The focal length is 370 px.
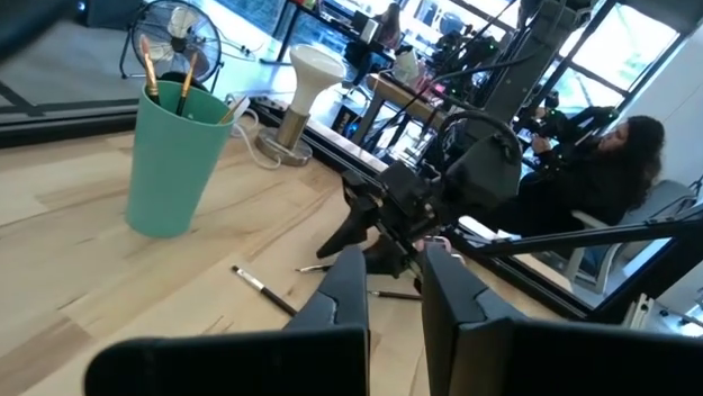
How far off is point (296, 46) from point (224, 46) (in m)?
3.555

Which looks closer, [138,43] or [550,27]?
[550,27]

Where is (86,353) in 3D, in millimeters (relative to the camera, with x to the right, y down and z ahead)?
(-175, 103, 238)

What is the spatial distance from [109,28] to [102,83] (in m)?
1.092

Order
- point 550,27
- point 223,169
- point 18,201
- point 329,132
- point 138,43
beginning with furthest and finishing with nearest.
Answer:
point 138,43 → point 329,132 → point 223,169 → point 550,27 → point 18,201

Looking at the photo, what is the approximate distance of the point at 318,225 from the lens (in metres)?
0.494

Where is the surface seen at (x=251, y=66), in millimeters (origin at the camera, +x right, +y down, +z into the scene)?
(-1020, -1336, 3731)

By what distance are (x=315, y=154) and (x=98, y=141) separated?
34.2 cm

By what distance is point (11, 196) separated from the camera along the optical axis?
0.311 metres

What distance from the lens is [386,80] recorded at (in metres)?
1.889

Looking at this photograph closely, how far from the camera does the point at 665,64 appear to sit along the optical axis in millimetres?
3495

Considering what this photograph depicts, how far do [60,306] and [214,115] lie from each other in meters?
0.195

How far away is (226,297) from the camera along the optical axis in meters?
0.328

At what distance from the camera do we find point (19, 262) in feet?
0.877

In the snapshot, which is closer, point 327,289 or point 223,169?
point 327,289

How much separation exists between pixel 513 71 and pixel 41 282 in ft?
1.663

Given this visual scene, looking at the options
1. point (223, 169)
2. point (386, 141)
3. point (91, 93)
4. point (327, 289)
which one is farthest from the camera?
point (386, 141)

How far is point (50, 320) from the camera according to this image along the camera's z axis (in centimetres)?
24.5

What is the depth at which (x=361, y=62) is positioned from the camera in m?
3.702

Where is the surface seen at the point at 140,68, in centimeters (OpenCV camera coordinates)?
(-152.2, -93.5, 262.5)

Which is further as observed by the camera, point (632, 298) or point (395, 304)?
point (632, 298)

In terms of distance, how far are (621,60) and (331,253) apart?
4440 millimetres

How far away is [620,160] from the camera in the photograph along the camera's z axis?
1837 mm
